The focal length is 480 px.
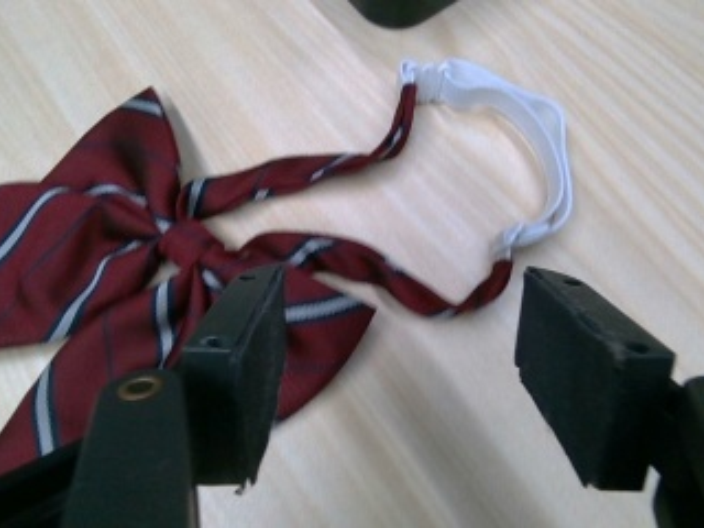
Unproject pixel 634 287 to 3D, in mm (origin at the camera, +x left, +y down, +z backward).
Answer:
(-100, 8, -167)

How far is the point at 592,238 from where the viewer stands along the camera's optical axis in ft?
0.565

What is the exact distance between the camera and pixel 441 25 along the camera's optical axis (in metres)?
0.200

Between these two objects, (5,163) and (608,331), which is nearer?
(608,331)

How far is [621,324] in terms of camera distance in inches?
2.96

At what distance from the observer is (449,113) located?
18.7cm

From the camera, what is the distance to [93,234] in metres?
0.161

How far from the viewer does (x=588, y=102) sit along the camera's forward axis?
0.622 feet

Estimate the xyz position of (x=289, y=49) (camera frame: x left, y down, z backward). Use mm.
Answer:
(26, -88, -196)

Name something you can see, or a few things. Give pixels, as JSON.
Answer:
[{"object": "striped bow tie", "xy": [111, 287]}, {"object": "white clasp band", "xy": [537, 141]}]

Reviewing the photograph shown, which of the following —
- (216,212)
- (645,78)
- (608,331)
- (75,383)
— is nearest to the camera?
(608,331)

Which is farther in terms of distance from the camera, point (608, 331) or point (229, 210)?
point (229, 210)

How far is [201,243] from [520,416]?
11.8cm

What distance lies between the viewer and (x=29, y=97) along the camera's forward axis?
19.1 centimetres

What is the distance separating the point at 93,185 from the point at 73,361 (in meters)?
0.063

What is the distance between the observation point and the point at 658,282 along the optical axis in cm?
16.8

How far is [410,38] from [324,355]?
13.6cm

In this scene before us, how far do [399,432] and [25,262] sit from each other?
13.5 cm
